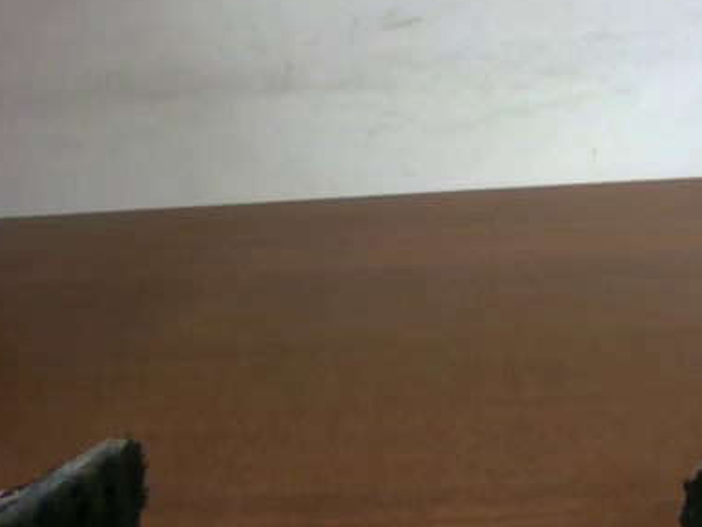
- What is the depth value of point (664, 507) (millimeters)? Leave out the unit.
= 256
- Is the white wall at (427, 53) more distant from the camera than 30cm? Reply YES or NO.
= YES
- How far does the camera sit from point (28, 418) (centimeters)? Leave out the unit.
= 38.8
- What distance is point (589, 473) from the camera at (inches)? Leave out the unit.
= 11.0
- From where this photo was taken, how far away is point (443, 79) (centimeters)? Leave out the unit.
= 55.9
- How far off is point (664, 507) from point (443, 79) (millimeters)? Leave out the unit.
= 422
